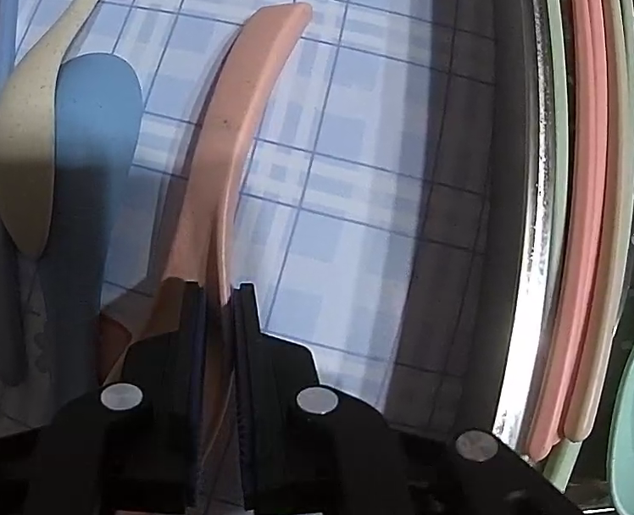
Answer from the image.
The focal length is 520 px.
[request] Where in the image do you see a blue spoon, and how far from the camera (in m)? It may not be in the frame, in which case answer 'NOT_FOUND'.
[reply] x=97, y=117, 0.13 m
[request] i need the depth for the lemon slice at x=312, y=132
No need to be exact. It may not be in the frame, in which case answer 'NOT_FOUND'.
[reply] NOT_FOUND
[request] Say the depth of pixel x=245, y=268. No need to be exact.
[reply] That's 0.14 m.
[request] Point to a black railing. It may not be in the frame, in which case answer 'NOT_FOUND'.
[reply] NOT_FOUND
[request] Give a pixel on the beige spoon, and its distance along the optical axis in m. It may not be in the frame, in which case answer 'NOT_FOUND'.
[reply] x=83, y=7, 0.13 m
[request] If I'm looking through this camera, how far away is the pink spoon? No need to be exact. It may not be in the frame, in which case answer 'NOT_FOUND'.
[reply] The pink spoon sits about 0.13 m away.
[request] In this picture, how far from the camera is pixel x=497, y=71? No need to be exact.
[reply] Somewhere near 0.15 m.
